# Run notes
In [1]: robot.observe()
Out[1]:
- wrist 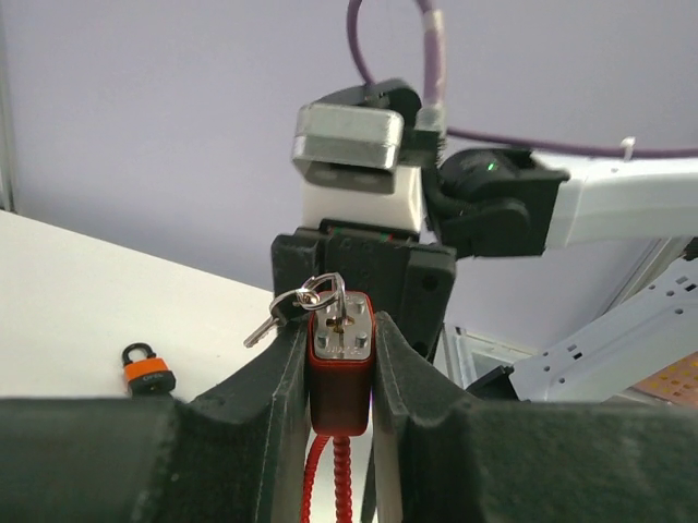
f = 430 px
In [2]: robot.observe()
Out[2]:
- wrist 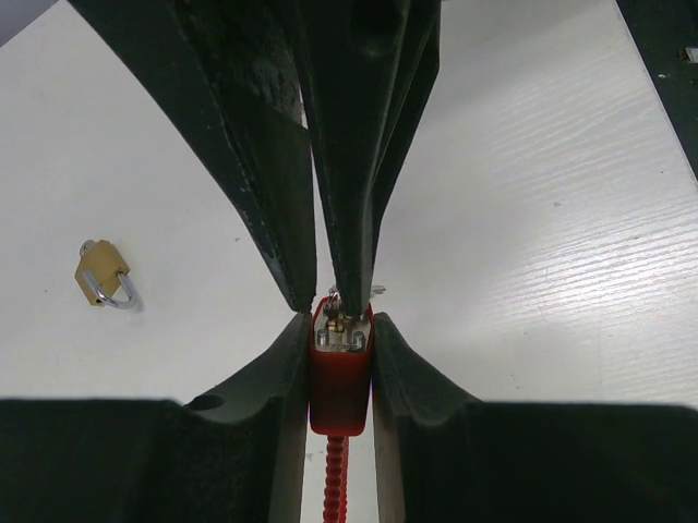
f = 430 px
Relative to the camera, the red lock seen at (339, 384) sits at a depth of 119 millimeters.
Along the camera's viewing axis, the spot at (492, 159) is 267 millimeters out.
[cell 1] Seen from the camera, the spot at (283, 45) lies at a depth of 567 millimeters.
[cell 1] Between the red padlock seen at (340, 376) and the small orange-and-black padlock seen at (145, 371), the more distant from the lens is the small orange-and-black padlock.
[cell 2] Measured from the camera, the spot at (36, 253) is 449 millimeters away.
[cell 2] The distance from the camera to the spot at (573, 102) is 251 millimeters.
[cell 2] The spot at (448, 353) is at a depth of 263 millimeters.
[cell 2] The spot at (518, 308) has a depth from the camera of 250 millimeters.
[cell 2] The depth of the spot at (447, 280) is 269 millimeters.
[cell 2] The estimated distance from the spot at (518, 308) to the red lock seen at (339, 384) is 166 millimeters.
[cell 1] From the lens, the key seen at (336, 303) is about 123 millimeters away.
